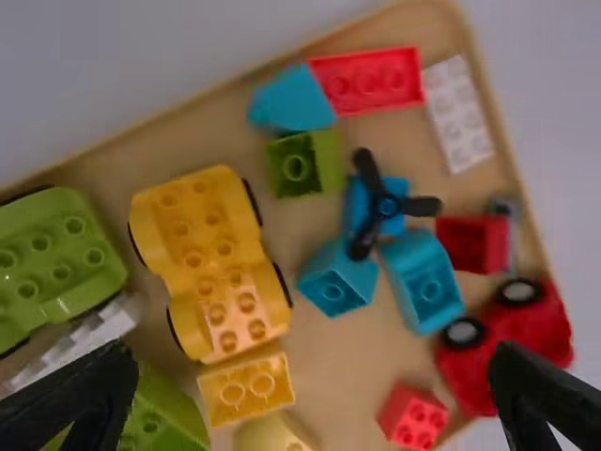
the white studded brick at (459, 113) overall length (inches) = 2.6
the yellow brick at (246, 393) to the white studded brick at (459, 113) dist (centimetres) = 20.6
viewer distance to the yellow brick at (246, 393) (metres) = 0.199
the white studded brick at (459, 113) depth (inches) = 8.8
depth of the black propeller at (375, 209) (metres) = 0.201
